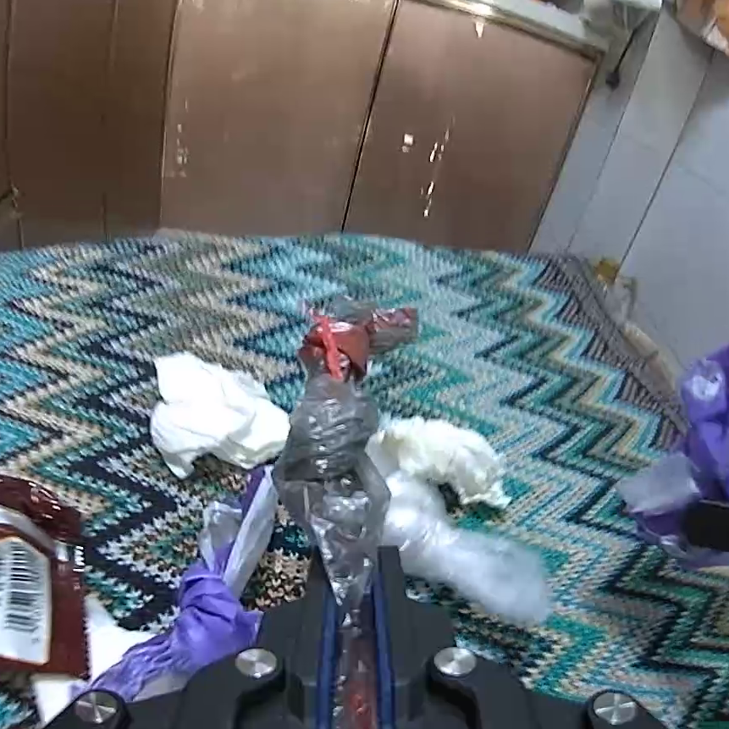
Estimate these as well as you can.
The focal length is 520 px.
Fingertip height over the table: 69 mm
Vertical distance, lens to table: 184 mm
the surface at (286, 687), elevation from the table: 98 mm
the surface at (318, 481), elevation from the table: 84 mm
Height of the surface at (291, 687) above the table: 98 mm
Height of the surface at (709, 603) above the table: 0 mm
